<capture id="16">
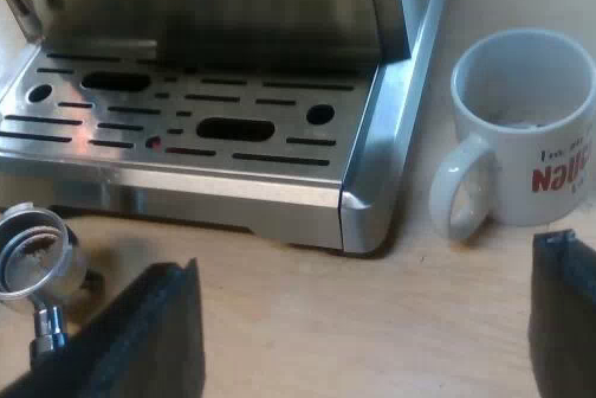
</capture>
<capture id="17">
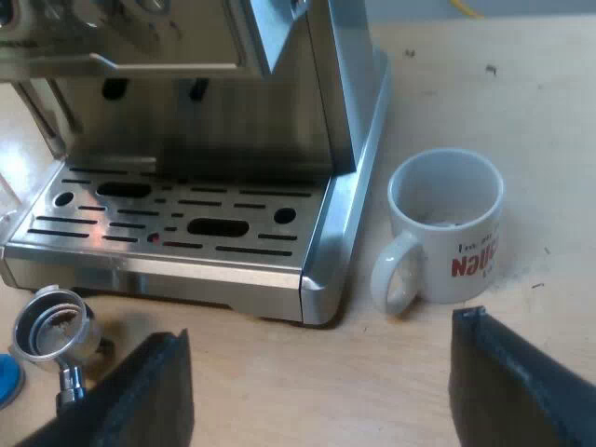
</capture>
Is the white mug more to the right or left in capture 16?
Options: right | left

right

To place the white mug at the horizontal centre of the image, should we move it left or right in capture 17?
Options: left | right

left

